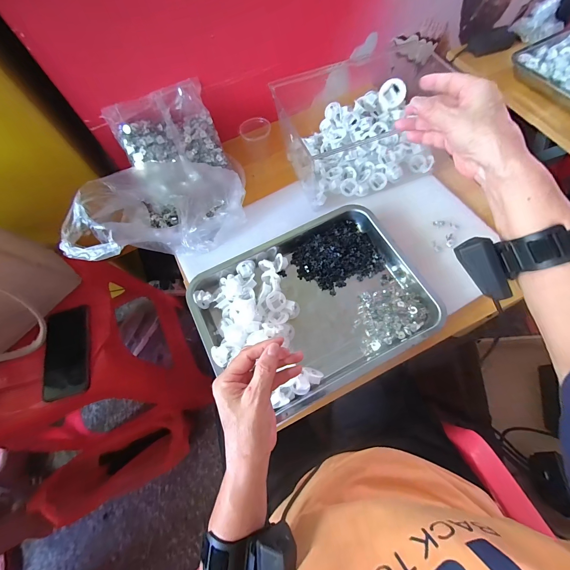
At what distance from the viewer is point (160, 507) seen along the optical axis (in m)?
0.97

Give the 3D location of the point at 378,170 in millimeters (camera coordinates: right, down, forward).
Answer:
(194, -239, 578)

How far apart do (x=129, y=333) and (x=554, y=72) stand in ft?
5.17

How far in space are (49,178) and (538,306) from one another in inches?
60.75

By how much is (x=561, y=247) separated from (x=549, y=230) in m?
0.02

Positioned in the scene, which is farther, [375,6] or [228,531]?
[375,6]

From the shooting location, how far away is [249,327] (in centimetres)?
44.8

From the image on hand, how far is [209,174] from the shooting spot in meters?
0.54

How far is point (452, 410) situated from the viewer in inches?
24.27

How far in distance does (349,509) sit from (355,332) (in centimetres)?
24.4

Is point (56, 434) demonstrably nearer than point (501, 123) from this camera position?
No

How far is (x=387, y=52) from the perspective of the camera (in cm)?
69.0

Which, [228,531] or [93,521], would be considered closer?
[228,531]

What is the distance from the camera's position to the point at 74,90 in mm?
503

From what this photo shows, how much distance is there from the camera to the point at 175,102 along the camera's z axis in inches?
22.26

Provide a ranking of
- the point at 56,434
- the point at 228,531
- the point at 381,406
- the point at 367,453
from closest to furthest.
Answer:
the point at 228,531 → the point at 367,453 → the point at 381,406 → the point at 56,434

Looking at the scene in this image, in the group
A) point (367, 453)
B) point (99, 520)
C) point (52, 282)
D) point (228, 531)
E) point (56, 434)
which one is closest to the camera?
point (228, 531)

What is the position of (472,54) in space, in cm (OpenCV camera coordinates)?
(50.0, -61.5, 74.2)

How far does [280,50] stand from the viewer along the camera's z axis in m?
0.64

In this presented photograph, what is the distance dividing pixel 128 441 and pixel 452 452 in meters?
1.19

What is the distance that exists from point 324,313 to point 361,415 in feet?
0.63

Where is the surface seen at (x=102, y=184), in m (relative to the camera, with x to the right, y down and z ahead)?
(-0.298, -0.165, 0.455)

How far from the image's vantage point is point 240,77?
0.65 m
